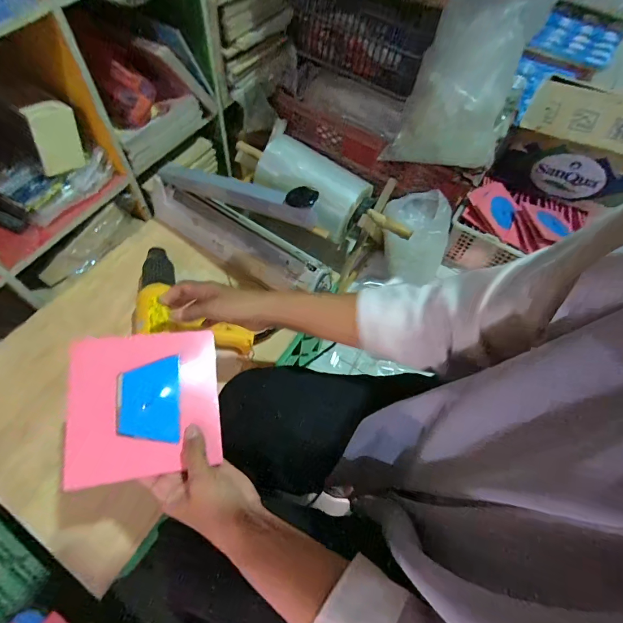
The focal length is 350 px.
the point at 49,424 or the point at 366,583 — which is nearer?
the point at 366,583

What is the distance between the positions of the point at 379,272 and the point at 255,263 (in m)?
0.530

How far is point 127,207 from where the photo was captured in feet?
2.491

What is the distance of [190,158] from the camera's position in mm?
862

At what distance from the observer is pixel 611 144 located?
3.076 feet

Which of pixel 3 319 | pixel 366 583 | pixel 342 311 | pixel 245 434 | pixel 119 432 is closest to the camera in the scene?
pixel 366 583

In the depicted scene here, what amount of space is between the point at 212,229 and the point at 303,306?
31.7cm

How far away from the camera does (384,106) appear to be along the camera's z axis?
93.5 centimetres

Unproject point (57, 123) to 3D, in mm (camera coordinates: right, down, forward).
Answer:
(-430, -318, 581)

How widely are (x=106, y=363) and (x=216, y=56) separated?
0.728 metres

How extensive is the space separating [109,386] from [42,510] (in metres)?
0.278

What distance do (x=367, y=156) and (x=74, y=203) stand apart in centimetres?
72.7

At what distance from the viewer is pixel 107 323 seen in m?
0.607

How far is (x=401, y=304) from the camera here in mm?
392

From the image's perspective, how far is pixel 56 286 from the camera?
70.5 centimetres

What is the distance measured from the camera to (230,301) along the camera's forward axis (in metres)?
0.427

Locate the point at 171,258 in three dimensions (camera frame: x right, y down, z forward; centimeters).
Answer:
(-26.7, -10.0, 66.1)

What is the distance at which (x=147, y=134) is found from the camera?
27.41 inches

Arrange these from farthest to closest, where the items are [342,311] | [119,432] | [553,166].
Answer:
[553,166]
[342,311]
[119,432]

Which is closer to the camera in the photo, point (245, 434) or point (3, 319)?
point (245, 434)

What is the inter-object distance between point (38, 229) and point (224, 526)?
2.015 ft

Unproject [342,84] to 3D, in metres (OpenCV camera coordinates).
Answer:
(0.085, -0.631, 0.988)

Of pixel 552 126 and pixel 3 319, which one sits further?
pixel 552 126
